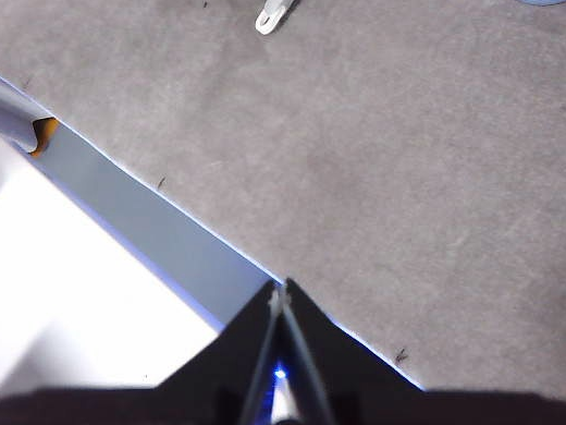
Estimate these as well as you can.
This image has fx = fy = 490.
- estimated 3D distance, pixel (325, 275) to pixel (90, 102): 27.9 cm.
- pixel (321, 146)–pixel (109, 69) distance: 23.1 cm.
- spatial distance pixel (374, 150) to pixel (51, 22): 38.3 cm.
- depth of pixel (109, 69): 44.2 cm.
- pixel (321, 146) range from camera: 32.9 cm.
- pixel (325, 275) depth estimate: 30.5 cm.
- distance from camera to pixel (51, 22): 49.9 cm.
